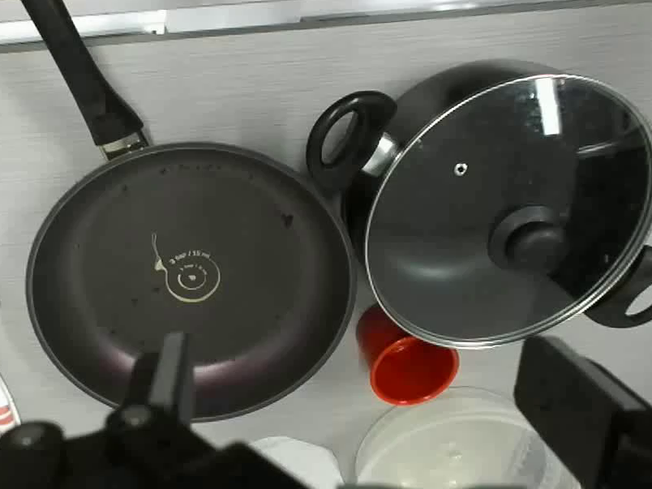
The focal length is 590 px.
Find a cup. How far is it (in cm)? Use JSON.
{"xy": [413, 366], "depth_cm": 66.8}
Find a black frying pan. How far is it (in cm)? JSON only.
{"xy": [189, 244], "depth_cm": 60.8}
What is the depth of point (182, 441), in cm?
10.7
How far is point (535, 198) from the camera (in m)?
0.494
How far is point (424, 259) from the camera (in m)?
0.530
